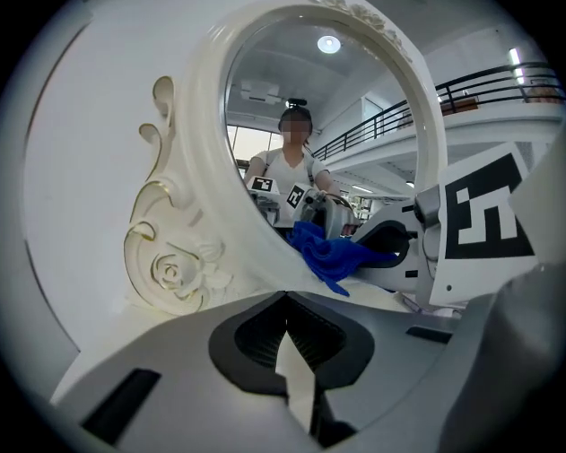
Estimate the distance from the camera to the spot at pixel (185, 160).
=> 108 mm
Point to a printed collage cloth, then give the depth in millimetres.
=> no printed collage cloth in view
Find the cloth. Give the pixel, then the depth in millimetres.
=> (329, 253), 135 mm
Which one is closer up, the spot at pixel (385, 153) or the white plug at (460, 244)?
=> not in the image
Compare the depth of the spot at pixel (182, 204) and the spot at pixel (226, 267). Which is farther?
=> the spot at pixel (226, 267)
